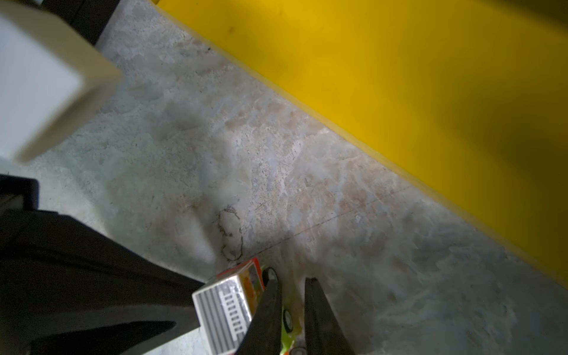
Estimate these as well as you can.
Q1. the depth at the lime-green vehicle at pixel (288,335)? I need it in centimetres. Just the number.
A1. 11.2

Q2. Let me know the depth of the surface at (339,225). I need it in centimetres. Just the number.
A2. 12.1

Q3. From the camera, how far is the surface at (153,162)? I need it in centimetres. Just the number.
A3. 15.2

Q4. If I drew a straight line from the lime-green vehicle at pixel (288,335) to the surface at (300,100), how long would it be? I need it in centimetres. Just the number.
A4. 13.2

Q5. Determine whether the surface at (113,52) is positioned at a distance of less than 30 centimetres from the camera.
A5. yes

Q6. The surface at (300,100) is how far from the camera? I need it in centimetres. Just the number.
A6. 13.1

